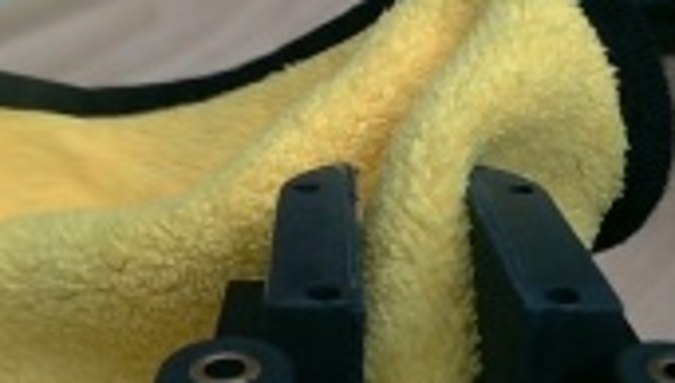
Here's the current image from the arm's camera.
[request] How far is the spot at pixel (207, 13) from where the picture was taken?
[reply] Around 10.9 inches.
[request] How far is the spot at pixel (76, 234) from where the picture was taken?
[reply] Around 5.6 inches.
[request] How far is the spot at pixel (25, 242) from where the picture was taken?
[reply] Around 5.7 inches.
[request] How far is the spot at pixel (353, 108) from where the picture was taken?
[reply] Around 5.7 inches.
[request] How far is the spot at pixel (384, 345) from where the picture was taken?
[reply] Around 3.7 inches.
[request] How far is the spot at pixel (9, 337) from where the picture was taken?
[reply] Around 5.7 inches.
